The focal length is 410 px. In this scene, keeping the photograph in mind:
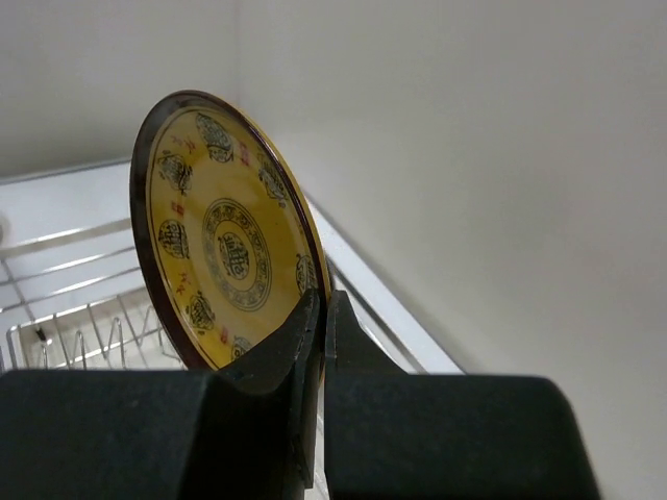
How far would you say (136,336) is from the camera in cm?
43.8

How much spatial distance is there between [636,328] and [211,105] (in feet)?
1.213

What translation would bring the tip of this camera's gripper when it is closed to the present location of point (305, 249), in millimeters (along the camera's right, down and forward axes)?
(-8, -18, 3)

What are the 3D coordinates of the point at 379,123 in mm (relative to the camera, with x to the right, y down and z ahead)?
(46, -154, 509)

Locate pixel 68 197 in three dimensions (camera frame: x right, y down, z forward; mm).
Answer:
(-413, -75, 609)

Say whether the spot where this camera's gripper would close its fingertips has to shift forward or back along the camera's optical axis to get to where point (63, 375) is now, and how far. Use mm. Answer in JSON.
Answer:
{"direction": "back", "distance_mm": 115}

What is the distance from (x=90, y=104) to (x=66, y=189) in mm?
152

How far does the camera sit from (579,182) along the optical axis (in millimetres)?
337

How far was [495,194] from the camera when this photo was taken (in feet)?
1.338

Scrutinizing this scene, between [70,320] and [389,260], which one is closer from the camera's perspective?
[70,320]

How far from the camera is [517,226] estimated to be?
39.9cm

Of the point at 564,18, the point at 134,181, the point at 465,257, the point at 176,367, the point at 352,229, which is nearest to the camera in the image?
the point at 134,181

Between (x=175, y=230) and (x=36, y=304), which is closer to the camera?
(x=175, y=230)

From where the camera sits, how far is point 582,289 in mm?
367

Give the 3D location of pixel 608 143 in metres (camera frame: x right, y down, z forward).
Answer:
(0.204, -0.080, 0.311)

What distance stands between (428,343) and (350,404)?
534mm

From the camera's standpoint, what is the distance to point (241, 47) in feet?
2.399

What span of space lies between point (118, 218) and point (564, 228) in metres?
0.579

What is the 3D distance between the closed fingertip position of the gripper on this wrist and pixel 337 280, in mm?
441

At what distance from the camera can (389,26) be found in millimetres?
445

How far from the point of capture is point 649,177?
0.296m

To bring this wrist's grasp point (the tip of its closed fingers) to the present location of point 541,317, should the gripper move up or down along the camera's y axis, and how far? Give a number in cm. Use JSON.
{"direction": "down", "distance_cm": 5.2}

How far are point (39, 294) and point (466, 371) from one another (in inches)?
21.04

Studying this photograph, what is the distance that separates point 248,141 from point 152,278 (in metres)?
0.114

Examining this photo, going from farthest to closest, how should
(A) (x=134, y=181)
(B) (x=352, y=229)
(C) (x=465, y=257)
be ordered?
1. (B) (x=352, y=229)
2. (C) (x=465, y=257)
3. (A) (x=134, y=181)

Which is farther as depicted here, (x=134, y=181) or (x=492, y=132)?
(x=492, y=132)

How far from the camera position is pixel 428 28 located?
1.329 feet
